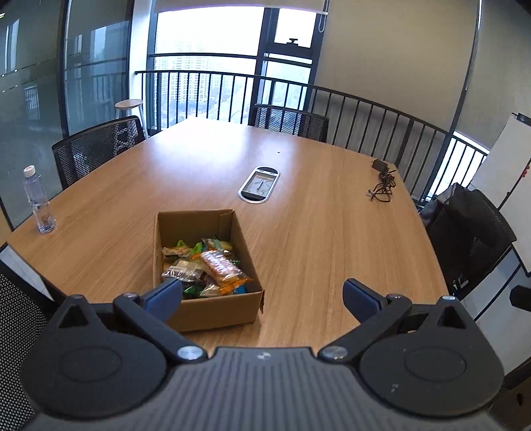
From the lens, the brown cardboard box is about 48.2 centimeters away.
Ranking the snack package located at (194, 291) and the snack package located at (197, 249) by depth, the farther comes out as the snack package located at (197, 249).
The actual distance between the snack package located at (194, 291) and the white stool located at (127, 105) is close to 223.9 centimeters.
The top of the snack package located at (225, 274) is 10.6 centimeters above the tabletop.
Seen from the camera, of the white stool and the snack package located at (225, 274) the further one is the white stool.
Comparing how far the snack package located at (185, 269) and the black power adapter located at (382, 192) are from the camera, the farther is the black power adapter.
